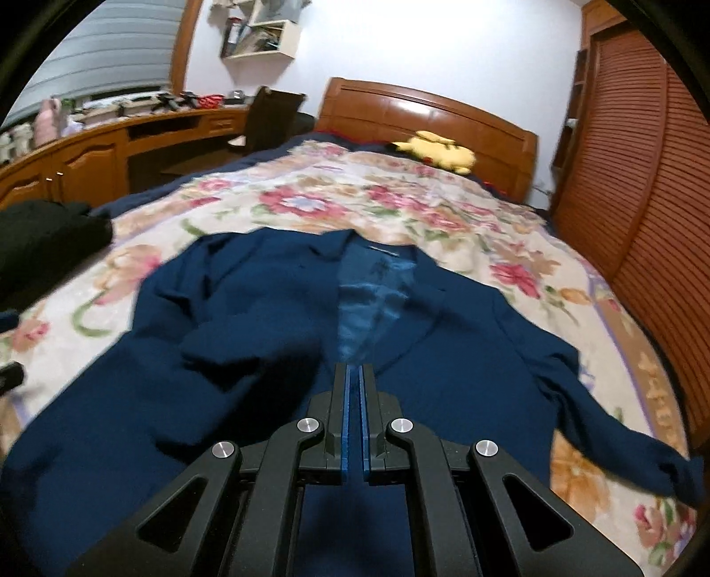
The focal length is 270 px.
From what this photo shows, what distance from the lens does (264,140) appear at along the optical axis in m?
1.127

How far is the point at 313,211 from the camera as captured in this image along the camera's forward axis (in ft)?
1.905

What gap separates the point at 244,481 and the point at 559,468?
30.3 cm

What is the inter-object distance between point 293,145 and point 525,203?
4.549ft

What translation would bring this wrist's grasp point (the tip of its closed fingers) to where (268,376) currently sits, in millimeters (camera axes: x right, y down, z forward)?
(-64, 18, 56)

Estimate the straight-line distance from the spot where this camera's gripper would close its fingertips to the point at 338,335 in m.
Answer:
0.150

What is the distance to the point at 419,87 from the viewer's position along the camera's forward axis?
4.295 feet

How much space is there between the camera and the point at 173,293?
24.0 centimetres

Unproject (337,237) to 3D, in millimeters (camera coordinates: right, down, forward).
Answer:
(-30, -104, 444)

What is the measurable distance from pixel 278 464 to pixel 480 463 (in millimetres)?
55

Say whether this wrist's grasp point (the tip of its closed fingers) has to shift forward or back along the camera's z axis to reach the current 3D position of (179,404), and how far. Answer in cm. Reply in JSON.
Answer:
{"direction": "forward", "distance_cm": 3.2}

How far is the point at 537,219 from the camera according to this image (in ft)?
3.578

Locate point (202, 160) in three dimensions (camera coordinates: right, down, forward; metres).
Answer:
(-0.813, -0.747, 1.154)

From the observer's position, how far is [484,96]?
4.018 feet

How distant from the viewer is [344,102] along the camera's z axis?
1420 mm

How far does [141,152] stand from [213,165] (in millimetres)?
386

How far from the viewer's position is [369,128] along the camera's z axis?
144.9 centimetres

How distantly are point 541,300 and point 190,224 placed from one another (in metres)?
0.693

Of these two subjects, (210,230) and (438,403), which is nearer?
(438,403)

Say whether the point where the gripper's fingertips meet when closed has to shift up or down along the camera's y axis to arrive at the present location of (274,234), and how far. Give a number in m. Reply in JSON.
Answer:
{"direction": "up", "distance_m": 0.142}

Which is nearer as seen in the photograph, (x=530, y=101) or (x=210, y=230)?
(x=210, y=230)

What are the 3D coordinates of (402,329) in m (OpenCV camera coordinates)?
(0.054, 0.033, 0.308)

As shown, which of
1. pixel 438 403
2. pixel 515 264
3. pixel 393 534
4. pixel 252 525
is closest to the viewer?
pixel 252 525

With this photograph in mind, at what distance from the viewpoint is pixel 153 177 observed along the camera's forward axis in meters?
0.998

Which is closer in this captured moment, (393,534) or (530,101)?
(393,534)

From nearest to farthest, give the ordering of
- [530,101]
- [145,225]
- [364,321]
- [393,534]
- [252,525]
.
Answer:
[252,525]
[393,534]
[364,321]
[145,225]
[530,101]

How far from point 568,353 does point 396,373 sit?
0.239 metres
